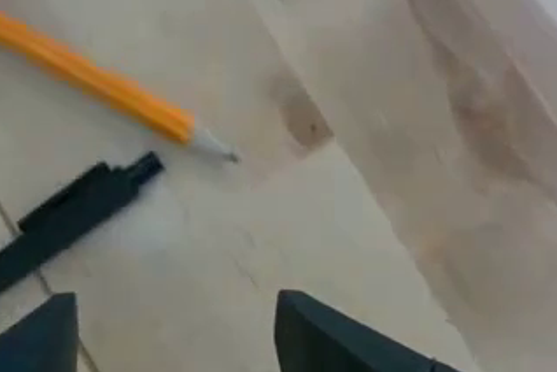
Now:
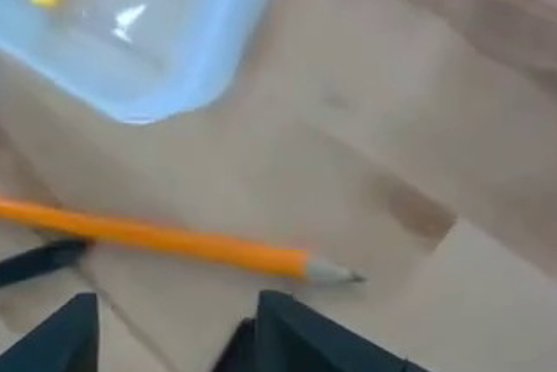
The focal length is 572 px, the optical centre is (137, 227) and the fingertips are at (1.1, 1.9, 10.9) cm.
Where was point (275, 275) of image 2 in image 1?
[153, 128]
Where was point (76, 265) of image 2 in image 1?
out of view
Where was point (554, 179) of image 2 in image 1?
[414, 133]
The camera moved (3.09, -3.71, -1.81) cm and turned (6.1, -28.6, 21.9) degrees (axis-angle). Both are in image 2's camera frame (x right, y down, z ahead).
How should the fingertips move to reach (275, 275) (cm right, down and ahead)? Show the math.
Match in image 1: (153, 128)
Lens distortion: small
Without the rotation = (153, 128) rotated by (-6.1, 28.6, -21.9) degrees = (425, 123)
Shift in y = 123 - 275 = -152 px
Pixels from centre = 123 - 227 = -104 px
Depth = (focal length * move down - pixels from centre * move ahead) / shift = (572 * (-3.71) - (-104) * (-1.81)) / (-152) = (-2122.12 - 188.24) / (-152) = -2310.36 / (-152) = 15.2 cm
Right of the camera = (x - centre x) * depth / focal length = (275 - 137) * 15.2 / 572 = 3.7 cm
Down from the camera = (y - centre y) * depth / focal length = (275 - 227) * 15.2 / 572 = 1.3 cm
Offset = (right, down, depth) - fingertips = (3.7, 1.3, 15.2) - (1.1, 1.9, 10.9) = (2.6, -0.6, 4.3) cm
Between the fingers? no
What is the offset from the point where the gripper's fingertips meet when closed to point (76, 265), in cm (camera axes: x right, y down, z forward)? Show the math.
Match in image 1: out of view, so can't triangulate
Depth ~ 20.3 cm
Right of the camera = (x - centre x) * depth / focal length = (76 - 137) * 20.3 / 572 = -2.2 cm
Down from the camera = (y - centre y) * depth / focal length = (265 - 227) * 20.3 / 572 = 1.3 cm
Offset = (right, down, depth) - fingertips = (-2.2, 1.3, 20.3) - (1.1, 1.9, 10.9) = (-3.3, -0.6, 9.4) cm
Between the fingers? no
